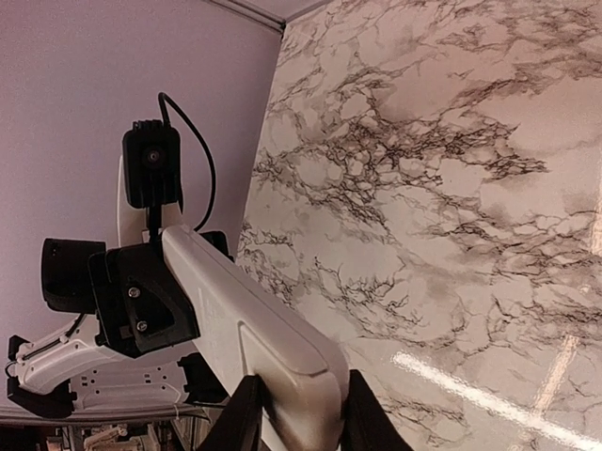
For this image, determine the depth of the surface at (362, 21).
It's roughly 45.5 centimetres from the lens.
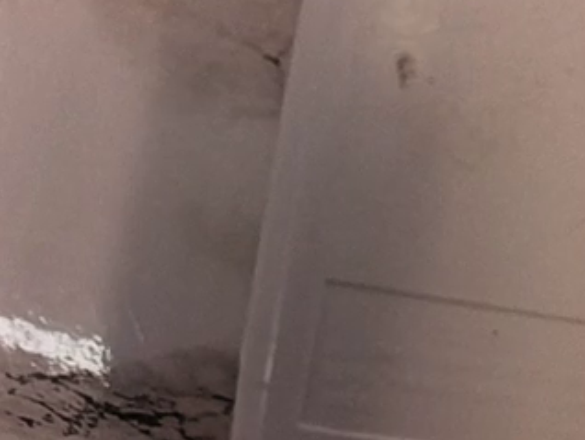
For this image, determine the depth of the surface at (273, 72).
It's roughly 8.6 centimetres from the lens.
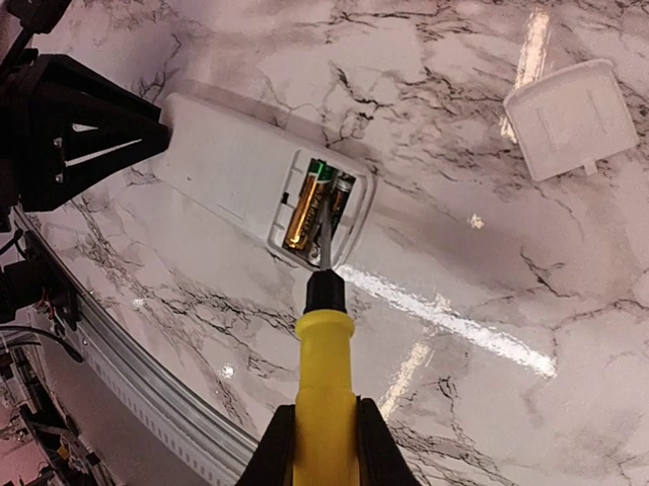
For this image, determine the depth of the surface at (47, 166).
It's roughly 13.3 centimetres from the lens.
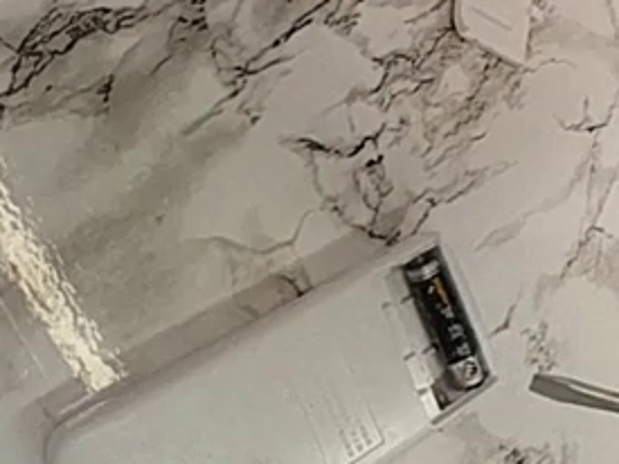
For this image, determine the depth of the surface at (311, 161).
It's roughly 22.6 centimetres from the lens.
